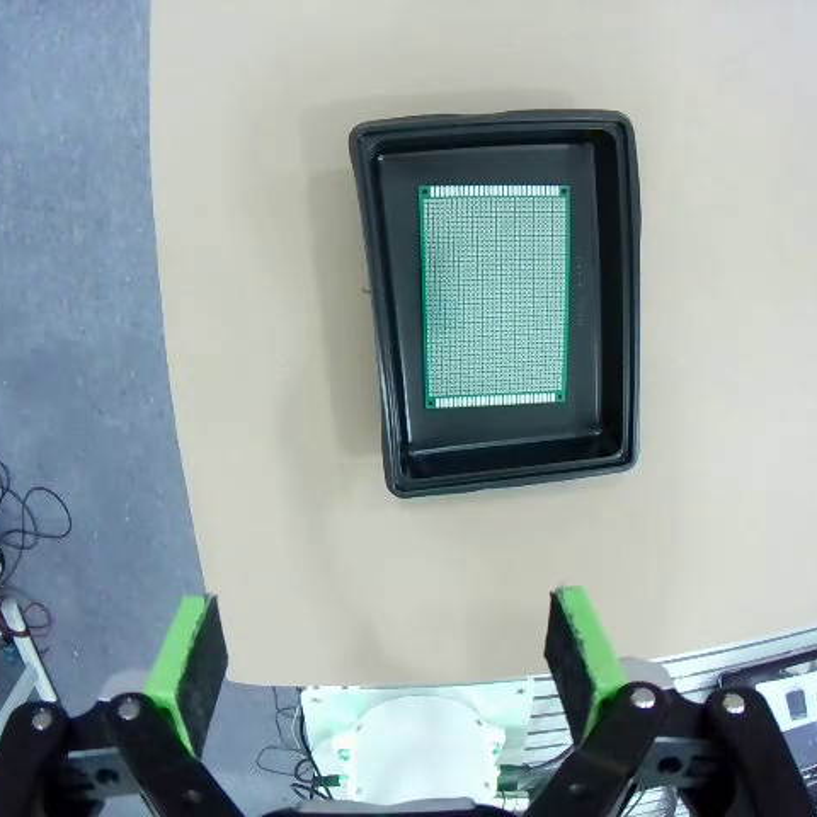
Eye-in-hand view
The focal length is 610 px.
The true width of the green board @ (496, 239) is 7.8 cm.
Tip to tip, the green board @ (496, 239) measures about 11.9 cm.
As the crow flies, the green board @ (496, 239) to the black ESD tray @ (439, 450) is 12.0 cm.
